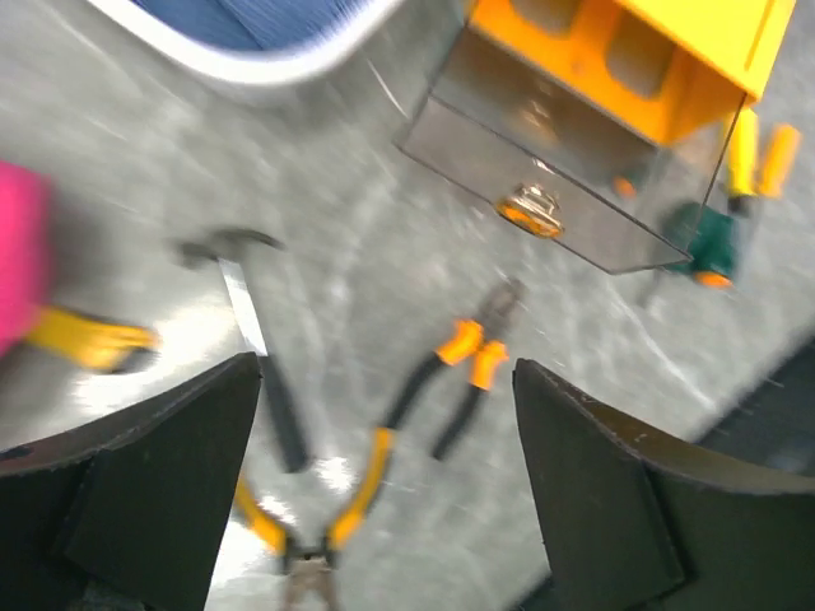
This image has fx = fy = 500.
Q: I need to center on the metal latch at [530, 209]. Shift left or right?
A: The metal latch at [530, 209]? right.
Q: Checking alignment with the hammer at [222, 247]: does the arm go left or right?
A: Left, judging by the image.
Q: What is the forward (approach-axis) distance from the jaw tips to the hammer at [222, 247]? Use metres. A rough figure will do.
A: 0.15 metres.
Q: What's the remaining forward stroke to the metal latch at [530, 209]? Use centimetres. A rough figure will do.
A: 13 centimetres ahead.
